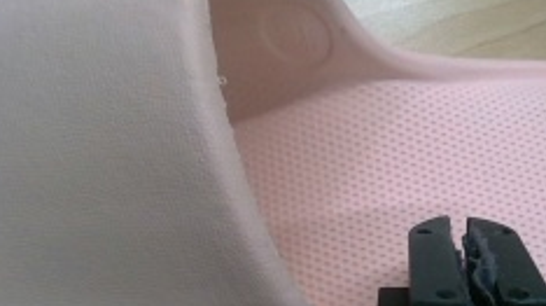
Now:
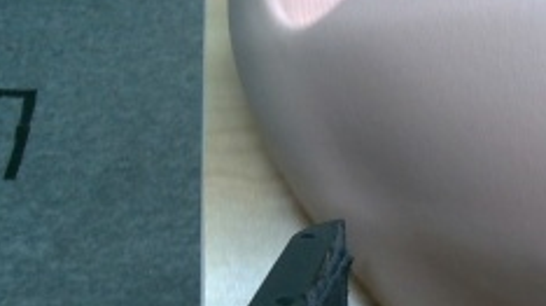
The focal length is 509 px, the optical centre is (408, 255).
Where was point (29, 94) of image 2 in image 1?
out of view
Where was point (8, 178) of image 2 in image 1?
out of view
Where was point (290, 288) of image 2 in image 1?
on the gripper
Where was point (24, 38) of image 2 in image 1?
out of view
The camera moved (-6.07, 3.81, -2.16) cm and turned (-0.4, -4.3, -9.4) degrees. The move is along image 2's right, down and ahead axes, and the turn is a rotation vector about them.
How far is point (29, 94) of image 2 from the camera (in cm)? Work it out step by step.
Match in image 1: out of view, so can't triangulate
Estimated depth ~ 82.1 cm
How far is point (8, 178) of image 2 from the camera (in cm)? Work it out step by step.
Match in image 1: out of view, so can't triangulate
Estimated depth ~ 77.3 cm
